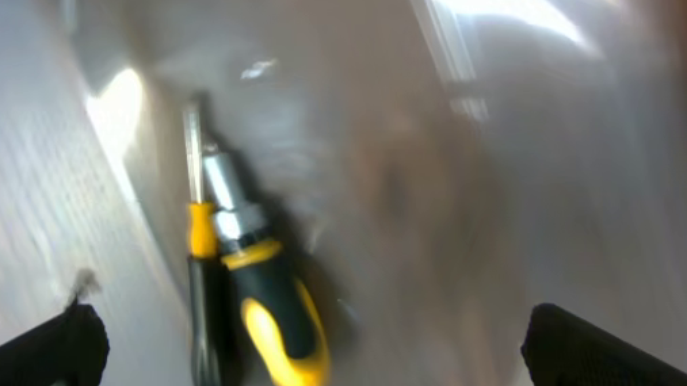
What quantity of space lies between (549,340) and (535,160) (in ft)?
0.431

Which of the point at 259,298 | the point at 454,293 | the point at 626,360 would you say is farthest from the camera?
the point at 454,293

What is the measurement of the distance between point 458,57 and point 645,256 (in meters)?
0.127

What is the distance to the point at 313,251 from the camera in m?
0.211

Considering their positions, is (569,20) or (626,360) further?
(569,20)

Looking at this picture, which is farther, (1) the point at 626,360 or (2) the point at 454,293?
(2) the point at 454,293

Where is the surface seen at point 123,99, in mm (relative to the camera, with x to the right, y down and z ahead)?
(-103, -44, 198)

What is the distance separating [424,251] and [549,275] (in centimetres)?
6.0

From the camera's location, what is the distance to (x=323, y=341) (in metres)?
0.206

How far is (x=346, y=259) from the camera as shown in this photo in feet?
0.696

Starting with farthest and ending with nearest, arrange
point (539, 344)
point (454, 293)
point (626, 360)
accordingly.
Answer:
point (454, 293) > point (539, 344) > point (626, 360)

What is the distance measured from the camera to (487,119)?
202mm

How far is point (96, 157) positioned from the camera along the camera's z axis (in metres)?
0.202

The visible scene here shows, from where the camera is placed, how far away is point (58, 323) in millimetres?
78

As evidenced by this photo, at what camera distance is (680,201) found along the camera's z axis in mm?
209

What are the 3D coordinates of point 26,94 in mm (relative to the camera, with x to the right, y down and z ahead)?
(-152, -47, 197)

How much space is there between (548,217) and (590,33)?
0.083 metres

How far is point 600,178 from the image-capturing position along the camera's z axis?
0.680 ft

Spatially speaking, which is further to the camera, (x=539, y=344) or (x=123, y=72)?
(x=123, y=72)

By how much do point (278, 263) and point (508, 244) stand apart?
107 millimetres

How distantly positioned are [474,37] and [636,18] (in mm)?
69

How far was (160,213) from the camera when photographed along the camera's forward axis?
0.681 ft

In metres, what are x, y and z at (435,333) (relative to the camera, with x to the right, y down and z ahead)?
(0.044, 0.068, 0.219)
